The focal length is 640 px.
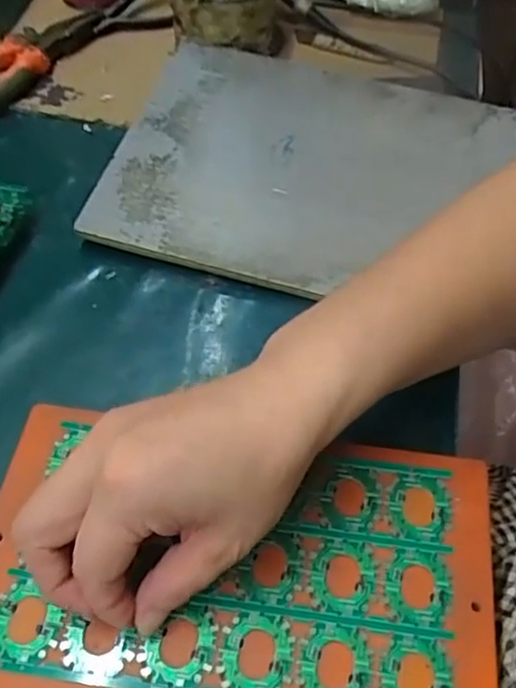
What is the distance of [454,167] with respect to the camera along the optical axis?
45.0 cm

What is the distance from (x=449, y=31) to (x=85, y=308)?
0.408 metres

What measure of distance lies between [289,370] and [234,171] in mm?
233

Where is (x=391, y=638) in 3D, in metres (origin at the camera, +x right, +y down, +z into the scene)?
(0.059, 0.129, 0.267)

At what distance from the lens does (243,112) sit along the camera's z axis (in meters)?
0.476

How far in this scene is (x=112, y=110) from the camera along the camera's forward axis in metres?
0.521

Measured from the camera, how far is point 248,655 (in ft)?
0.866

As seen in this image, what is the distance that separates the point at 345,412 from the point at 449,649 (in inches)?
4.61

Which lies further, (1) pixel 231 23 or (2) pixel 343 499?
(1) pixel 231 23

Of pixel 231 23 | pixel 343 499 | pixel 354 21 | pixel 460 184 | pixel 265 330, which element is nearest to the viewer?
pixel 343 499

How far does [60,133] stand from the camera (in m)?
0.508

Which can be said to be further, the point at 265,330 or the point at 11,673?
the point at 265,330

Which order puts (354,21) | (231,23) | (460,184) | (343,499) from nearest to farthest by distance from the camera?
(343,499) < (460,184) < (231,23) < (354,21)

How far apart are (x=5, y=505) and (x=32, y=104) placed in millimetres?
348

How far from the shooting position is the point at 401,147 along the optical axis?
456 millimetres

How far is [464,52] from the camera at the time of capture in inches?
23.44

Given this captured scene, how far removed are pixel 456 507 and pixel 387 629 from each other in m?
0.070

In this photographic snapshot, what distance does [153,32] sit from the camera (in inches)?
22.65

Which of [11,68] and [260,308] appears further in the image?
[11,68]

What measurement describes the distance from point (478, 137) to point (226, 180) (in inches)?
7.19

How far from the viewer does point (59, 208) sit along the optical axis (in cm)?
46.4

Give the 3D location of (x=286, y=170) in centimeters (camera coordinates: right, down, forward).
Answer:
(2.0, -11.8, 44.8)

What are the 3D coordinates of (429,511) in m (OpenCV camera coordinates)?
(0.084, 0.081, 0.302)
